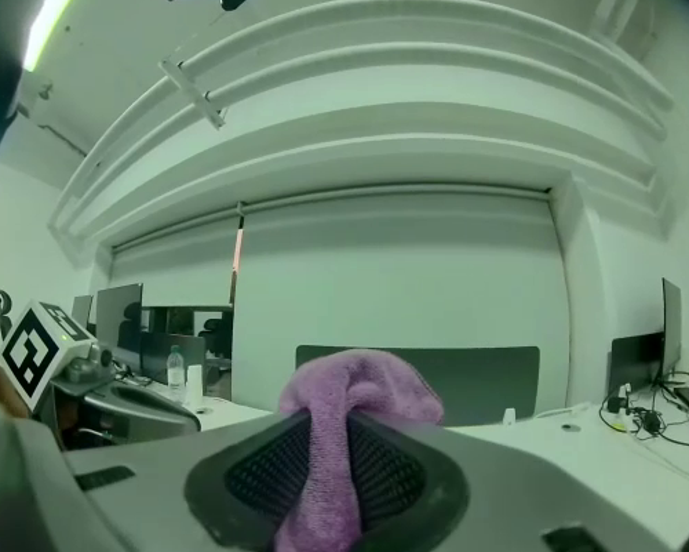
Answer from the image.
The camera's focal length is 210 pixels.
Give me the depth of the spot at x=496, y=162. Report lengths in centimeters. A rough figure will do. Roughly 80 centimeters from the viewpoint.
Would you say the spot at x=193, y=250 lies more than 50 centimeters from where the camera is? Yep.
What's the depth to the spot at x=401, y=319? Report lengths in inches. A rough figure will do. It's about 34 inches away.
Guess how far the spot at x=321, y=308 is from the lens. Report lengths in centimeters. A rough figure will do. I'd estimate 93 centimeters.
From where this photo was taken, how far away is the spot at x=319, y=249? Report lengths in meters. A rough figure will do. It's about 1.00 meters away.
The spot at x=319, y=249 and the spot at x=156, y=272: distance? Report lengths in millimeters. roughly 1261 millimeters
